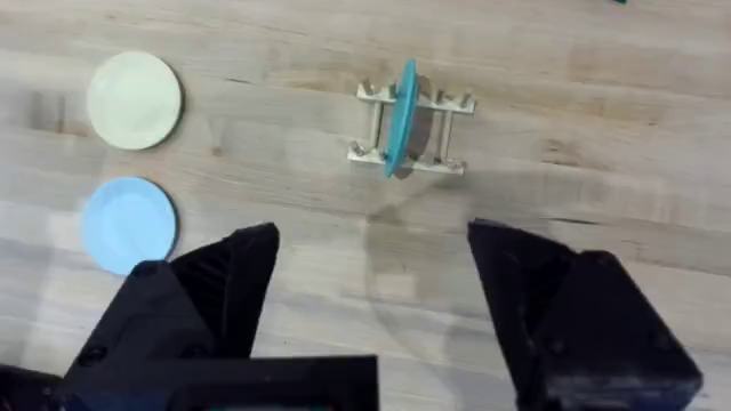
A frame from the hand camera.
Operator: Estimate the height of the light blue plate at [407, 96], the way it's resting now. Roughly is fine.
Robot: 116 mm
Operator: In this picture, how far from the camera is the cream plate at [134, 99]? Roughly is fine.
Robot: 494 mm
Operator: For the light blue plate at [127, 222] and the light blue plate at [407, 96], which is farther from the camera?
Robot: The light blue plate at [127, 222]
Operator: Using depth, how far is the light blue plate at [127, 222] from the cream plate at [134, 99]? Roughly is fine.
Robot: 145 mm
